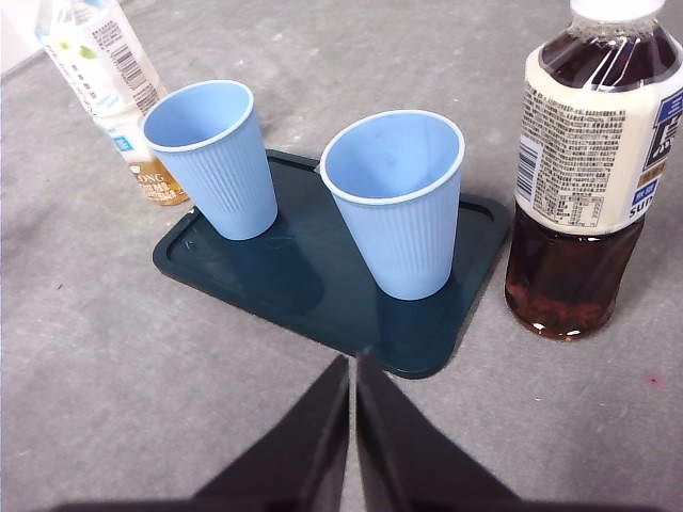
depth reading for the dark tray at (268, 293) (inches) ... 14.1
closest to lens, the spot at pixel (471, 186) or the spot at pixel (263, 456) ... spot at pixel (263, 456)
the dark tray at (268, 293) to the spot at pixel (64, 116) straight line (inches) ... 17.3
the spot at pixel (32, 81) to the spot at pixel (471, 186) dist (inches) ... 26.1
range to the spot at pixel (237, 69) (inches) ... 23.7
